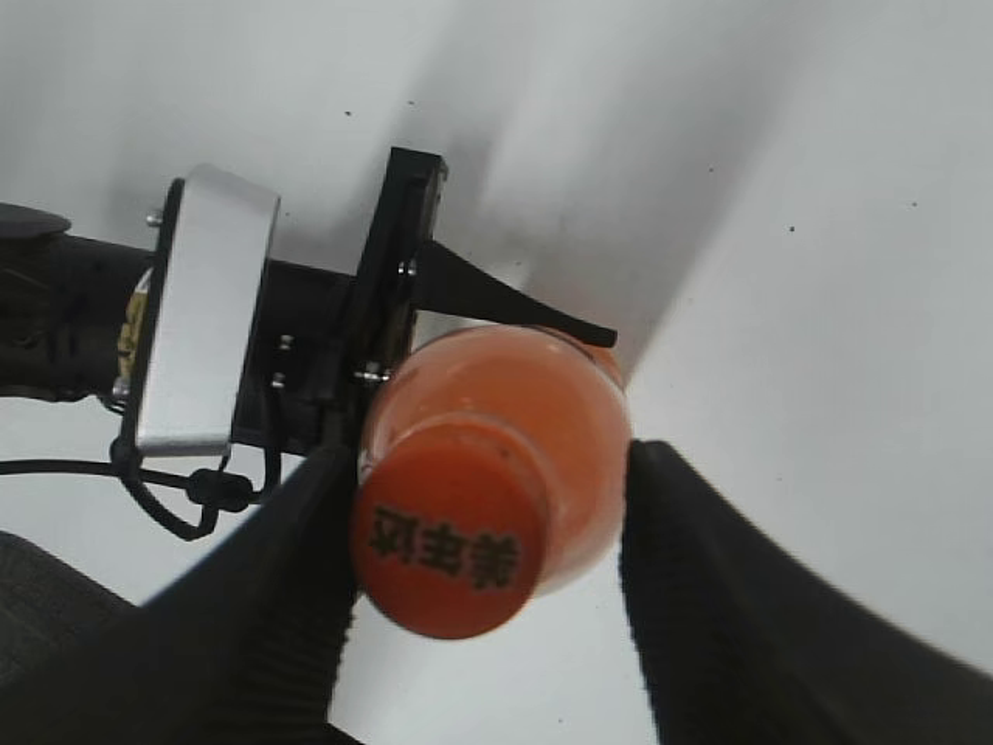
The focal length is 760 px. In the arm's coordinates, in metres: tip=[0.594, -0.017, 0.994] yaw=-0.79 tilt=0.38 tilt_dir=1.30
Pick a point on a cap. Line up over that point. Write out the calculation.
Cap: pixel (453, 534)
Going straight down, the gripper lands at: (493, 503)
Error right in the picture ~ -0.002 m
Error up in the picture ~ 0.002 m
Picture right, in the arm's axes = (cos(yaw), sin(yaw)) = (cos(-0.79), sin(-0.79)) = (0.704, -0.710)
Picture up, in the arm's axes = (-sin(yaw), cos(yaw)) = (0.710, 0.704)
Move = error right * picture right + error up * picture up = -0.002 * (0.704, -0.710) + 0.002 * (0.710, 0.704) = (0.000, 0.003) m
New position = tip + move = (0.594, -0.017) + (0.000, 0.003) = (0.594, -0.014) m
Distance to move = sqrt(0.000**2 + 0.003**2) = 0.003 m
Lined up before moving (within 0.02 m)? 0.003 < 0.02, so yes
